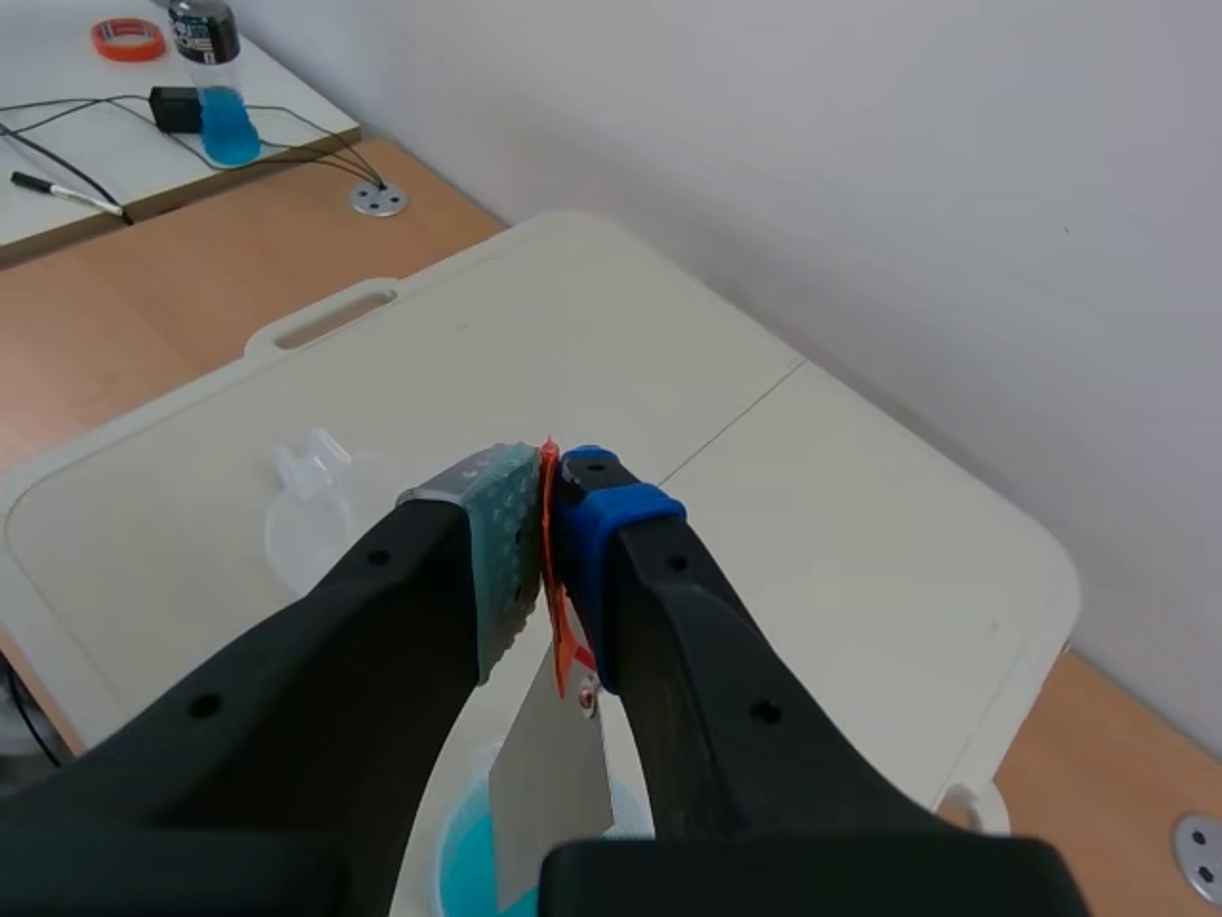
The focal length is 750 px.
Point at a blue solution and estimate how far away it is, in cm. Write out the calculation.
Location: (231, 142)
Edge pixels: (202, 127), (250, 124)
Apparent size = sqrt((250 - 202)^2 + (127 - 124)^2) = 48 px
Actual size ≈ 5.8 cm
Depth = focal length * actual size / apparent size = 750 * 5.8 / 48 = 90.6 cm
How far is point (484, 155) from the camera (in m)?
0.964
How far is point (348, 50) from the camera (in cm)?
102.5
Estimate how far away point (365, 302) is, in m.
0.592
